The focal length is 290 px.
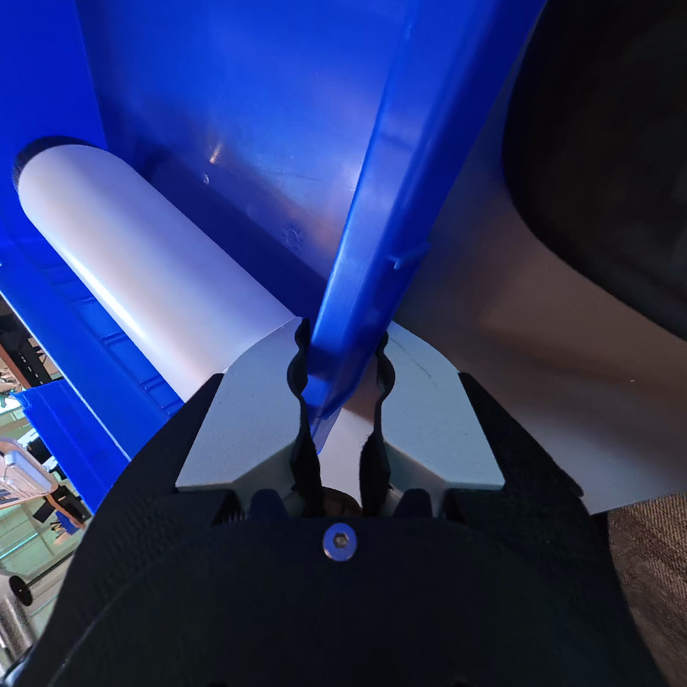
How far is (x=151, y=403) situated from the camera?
0.18 meters

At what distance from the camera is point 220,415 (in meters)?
0.08

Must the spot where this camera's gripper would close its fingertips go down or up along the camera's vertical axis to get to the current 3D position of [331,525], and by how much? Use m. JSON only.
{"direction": "down", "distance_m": 0.042}

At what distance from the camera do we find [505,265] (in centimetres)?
10.3

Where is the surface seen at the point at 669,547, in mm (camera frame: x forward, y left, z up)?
(776, -878, -549)

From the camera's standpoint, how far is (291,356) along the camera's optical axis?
0.329 ft

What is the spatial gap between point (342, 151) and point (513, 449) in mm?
123

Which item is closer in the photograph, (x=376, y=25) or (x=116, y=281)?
(x=376, y=25)

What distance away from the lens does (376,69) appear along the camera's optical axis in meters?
0.10

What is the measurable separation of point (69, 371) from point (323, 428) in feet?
0.55

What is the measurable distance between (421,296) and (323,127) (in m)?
0.08

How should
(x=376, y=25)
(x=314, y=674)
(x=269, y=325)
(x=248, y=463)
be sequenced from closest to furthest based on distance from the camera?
(x=314, y=674) → (x=248, y=463) → (x=376, y=25) → (x=269, y=325)

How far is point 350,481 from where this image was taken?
225mm

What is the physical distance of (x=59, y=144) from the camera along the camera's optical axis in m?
0.17

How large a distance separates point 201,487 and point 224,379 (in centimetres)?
3.5

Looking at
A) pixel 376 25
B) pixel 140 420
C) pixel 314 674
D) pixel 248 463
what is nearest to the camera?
pixel 314 674

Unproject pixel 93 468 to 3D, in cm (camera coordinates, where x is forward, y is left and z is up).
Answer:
(43.9, 38.1, -19.0)

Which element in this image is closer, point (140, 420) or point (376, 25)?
point (376, 25)

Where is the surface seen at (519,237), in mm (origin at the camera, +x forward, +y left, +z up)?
(97, -59, 36)

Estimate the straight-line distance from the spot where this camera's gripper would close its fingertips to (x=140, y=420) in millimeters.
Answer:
138

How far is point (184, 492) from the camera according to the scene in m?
0.06

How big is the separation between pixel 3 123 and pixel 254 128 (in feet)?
0.62

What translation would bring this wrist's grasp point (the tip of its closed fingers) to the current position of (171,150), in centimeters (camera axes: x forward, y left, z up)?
(4.0, 10.9, 11.4)

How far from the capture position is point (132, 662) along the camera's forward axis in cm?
3.8

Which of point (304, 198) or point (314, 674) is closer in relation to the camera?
point (314, 674)

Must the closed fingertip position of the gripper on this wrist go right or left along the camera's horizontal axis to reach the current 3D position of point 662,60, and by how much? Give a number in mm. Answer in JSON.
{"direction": "right", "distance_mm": 64}

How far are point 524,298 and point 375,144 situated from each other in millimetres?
74
